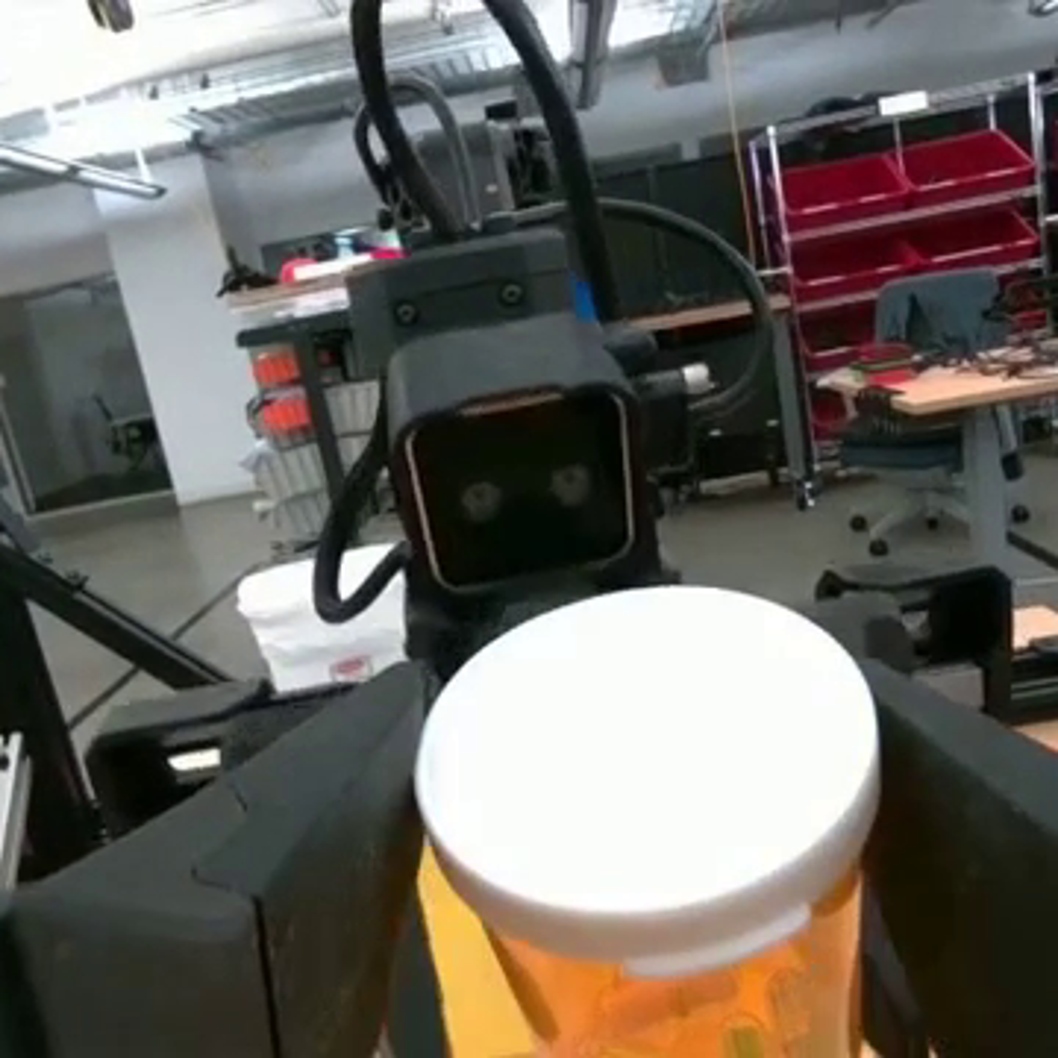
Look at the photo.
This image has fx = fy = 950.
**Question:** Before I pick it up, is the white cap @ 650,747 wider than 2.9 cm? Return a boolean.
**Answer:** True

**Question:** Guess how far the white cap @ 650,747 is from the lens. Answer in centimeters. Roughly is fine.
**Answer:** About 9 cm

